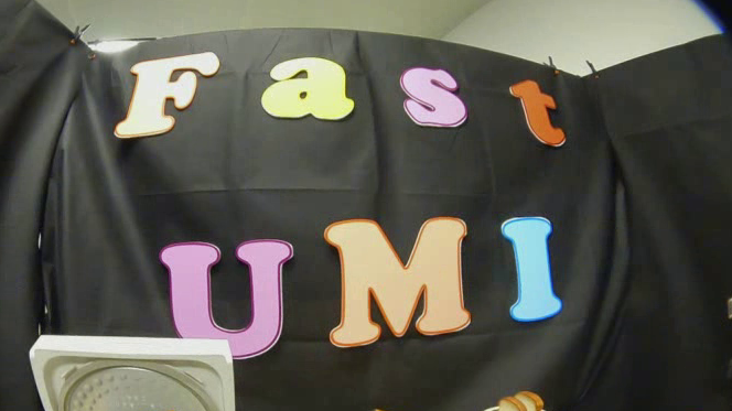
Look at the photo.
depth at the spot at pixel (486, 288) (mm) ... 833
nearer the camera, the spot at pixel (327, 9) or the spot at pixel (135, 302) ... spot at pixel (135, 302)
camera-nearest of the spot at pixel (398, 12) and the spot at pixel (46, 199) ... spot at pixel (46, 199)
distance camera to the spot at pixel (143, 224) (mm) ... 739
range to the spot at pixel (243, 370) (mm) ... 673
